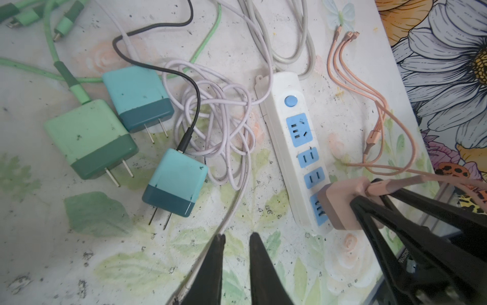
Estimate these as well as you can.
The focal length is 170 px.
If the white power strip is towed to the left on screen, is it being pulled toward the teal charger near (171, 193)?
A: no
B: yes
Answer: B: yes
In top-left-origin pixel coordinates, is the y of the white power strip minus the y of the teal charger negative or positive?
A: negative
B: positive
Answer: A: negative
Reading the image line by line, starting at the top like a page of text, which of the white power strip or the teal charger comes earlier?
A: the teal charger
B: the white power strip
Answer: B: the white power strip
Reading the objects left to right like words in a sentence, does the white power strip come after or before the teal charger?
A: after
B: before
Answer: A: after
